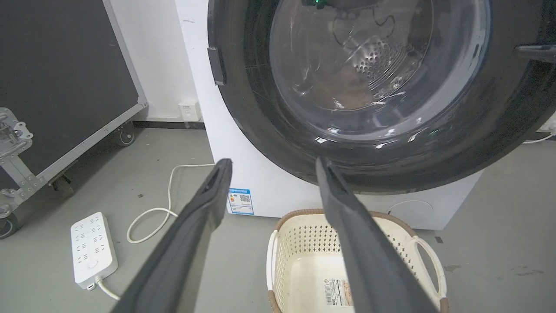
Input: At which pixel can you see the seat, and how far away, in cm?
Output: Not in this picture.
Input: Locate the washing machine door with one point.
Output: 252,109
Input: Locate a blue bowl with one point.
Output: Not in view.
Input: does the camera sit more than 30cm from the spot at 145,199
Output: Yes.
